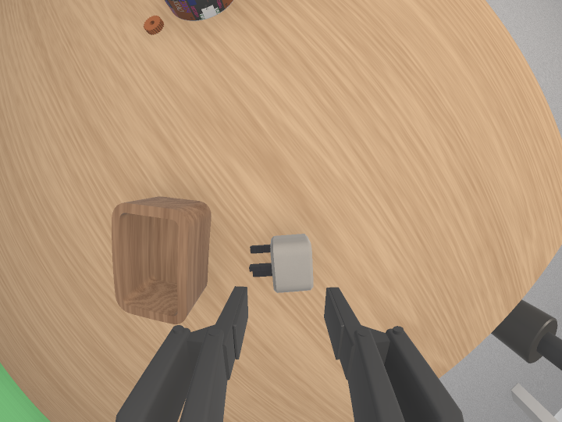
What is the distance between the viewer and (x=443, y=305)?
253 millimetres

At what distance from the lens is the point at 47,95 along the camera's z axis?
21.8 centimetres

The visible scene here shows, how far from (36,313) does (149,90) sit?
0.360 meters

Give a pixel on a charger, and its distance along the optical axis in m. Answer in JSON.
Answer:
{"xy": [286, 262], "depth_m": 0.200}

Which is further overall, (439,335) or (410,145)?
(439,335)

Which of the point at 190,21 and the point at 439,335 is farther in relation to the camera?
the point at 439,335

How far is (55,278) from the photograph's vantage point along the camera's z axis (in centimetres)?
24.6

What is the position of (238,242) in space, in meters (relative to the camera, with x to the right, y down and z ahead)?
(-0.039, 0.029, 0.241)

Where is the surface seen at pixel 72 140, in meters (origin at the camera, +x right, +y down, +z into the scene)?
(-0.235, -0.079, 0.226)

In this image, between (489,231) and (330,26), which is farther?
(489,231)

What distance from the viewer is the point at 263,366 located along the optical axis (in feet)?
0.850

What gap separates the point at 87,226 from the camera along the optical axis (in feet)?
0.781

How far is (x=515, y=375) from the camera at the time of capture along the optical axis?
106.6cm

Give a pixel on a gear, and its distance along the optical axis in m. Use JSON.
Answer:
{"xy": [154, 25], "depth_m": 0.203}

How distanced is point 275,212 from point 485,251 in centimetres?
25.1

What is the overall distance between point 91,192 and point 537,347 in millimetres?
676

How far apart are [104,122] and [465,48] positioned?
41.4 centimetres

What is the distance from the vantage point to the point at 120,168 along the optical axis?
0.231 m

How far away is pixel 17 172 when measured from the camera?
0.749ft

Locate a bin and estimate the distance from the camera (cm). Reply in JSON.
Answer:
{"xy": [157, 256], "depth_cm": 23.9}
